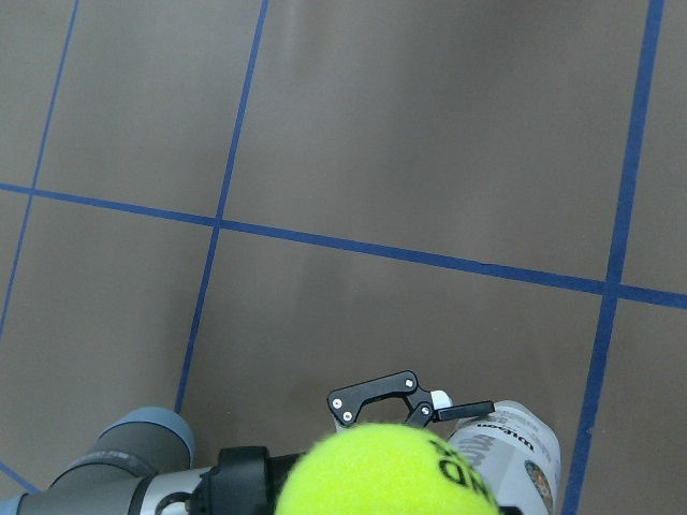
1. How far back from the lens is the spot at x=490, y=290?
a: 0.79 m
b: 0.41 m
b
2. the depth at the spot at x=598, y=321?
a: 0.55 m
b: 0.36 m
b
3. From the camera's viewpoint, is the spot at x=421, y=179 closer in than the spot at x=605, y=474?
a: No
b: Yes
a
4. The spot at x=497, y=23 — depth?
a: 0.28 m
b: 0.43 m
b
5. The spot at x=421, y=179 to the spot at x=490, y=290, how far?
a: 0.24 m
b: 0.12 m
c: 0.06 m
b
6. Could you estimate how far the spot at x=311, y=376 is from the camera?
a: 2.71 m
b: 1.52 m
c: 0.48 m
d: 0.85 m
c
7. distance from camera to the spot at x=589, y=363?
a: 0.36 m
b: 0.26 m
a
